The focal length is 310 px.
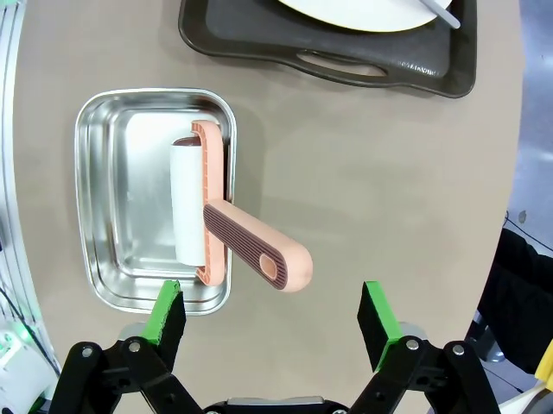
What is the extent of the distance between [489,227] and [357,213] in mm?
195

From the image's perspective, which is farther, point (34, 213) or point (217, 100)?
point (34, 213)

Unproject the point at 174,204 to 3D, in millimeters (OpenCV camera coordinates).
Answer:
(-83, -7, 243)

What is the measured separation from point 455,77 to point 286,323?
0.325m

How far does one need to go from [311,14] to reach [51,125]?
10.37 inches

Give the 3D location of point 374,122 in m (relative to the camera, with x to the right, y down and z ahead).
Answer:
(0.094, -0.087, 0.284)

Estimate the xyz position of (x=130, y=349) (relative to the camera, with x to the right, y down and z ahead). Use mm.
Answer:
(-48, 45, 87)

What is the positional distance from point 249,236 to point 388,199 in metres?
0.190

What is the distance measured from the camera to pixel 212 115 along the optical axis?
0.846 ft

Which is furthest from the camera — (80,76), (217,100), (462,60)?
(462,60)

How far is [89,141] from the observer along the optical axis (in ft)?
0.710

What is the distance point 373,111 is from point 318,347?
0.892ft

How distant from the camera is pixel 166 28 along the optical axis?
235 mm

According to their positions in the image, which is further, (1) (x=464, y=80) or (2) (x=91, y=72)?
(1) (x=464, y=80)

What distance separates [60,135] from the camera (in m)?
0.246

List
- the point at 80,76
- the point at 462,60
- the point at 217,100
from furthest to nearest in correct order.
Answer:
the point at 462,60 > the point at 80,76 > the point at 217,100

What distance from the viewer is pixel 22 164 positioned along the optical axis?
0.804ft

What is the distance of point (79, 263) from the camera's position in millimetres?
284

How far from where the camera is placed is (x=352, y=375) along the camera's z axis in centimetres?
37.5

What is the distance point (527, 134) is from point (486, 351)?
3.624 ft

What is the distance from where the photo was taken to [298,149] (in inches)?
11.12

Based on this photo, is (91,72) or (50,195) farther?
(50,195)

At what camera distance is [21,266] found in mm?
416
